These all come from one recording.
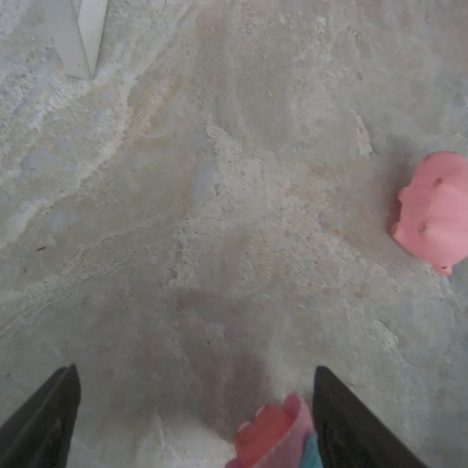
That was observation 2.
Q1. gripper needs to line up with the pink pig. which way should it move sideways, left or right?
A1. Right

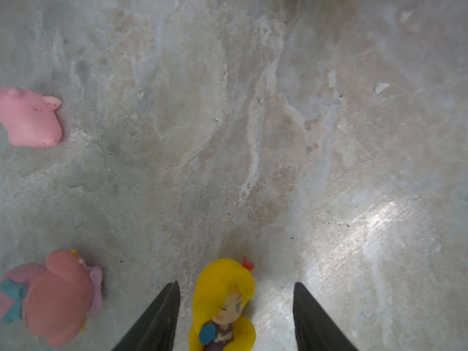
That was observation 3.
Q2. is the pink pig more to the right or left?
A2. Left

